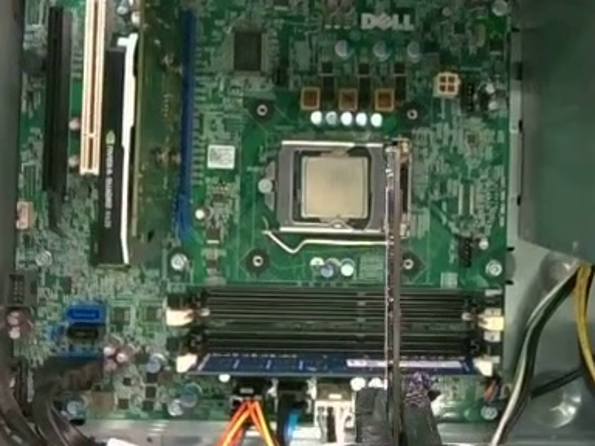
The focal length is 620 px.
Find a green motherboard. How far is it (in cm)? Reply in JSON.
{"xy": [279, 75], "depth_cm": 30.3}
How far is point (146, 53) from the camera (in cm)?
23.7
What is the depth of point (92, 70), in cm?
29.1
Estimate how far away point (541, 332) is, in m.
0.32
